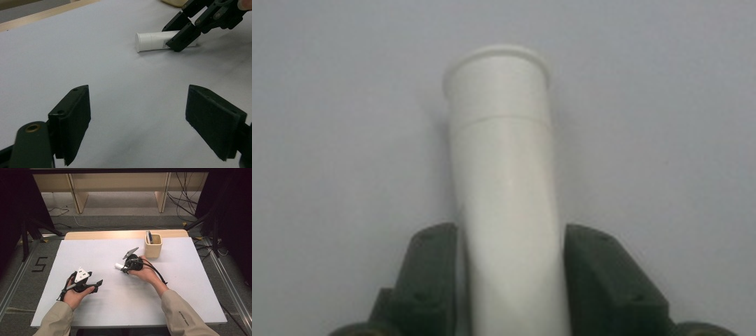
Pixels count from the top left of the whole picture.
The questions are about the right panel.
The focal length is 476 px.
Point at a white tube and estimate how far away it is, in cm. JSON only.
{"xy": [501, 156], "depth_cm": 8.7}
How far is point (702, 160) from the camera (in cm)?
12.7
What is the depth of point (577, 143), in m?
0.129
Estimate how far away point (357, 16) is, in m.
0.145
